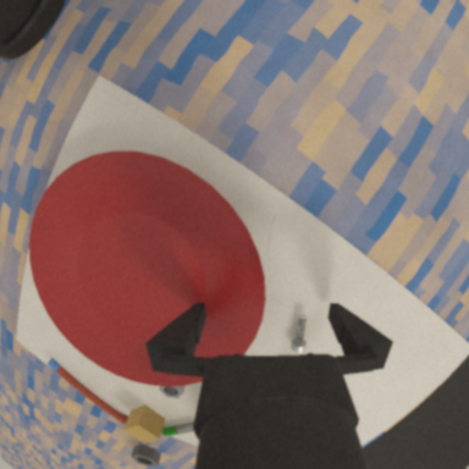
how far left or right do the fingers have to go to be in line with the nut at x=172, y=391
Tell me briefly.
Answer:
Just about 8.1 cm left.
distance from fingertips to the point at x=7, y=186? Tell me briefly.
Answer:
About 23.1 cm from the point at x=7, y=186.
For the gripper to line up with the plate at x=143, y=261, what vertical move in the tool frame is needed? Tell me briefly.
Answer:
You need 3.4 cm up.
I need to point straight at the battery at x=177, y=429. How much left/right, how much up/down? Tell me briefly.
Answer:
That's 8.7 cm left and 15.2 cm down.
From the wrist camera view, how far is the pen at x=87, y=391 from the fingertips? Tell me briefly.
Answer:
Estimated at 21.3 cm.
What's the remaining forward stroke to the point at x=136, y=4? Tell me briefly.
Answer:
0.7 cm in the pointing direction.
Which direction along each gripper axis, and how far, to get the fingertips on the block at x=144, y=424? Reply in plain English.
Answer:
11.3 cm left, 12.8 cm down and 1.6 cm back to reach the block at x=144, y=424.
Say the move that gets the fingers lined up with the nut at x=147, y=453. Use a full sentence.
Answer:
Move 14.2 cm left and 22.6 cm down to align with the nut at x=147, y=453.
